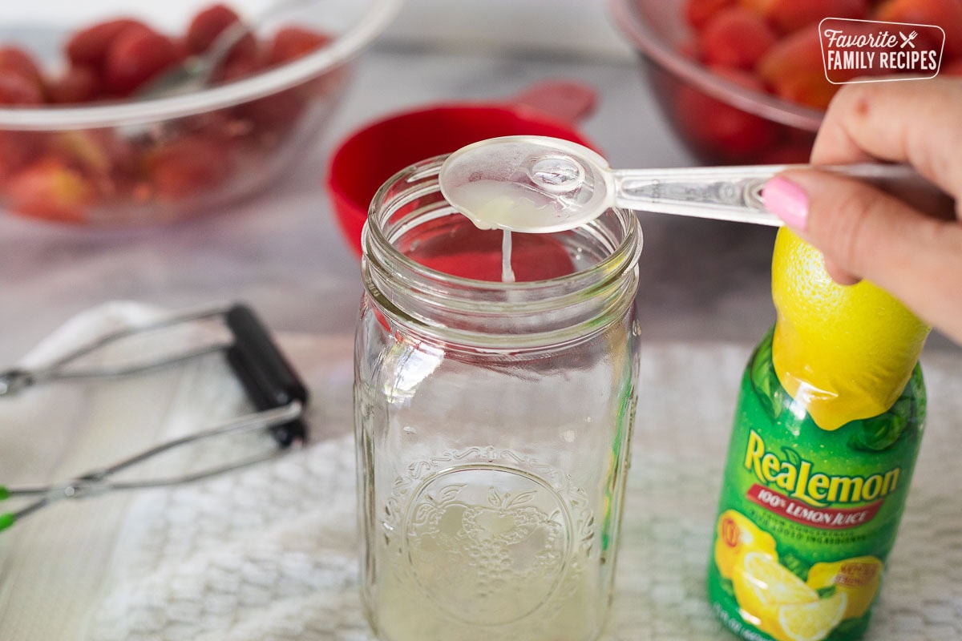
Determine the distance from the spoon handle seen at (x=749, y=189) to the clear plastic measuring spoon seen at (x=592, y=186). Roughly is fine.
=> 5 cm
Estimate the yellow lemon-shaped bottle cap's real width, not how big it looks in the image. Roughly is fine.
=> 4 cm
Quick question, how long is the spoon handle seen at (x=749, y=189)? Roughly is fine.
=> 9 cm
How long is it, the clear plastic measuring spoon? Roughly is fine.
=> 15 cm
What's the real length of the mason jar rim, longest dimension? Roughly is fine.
=> 8 cm
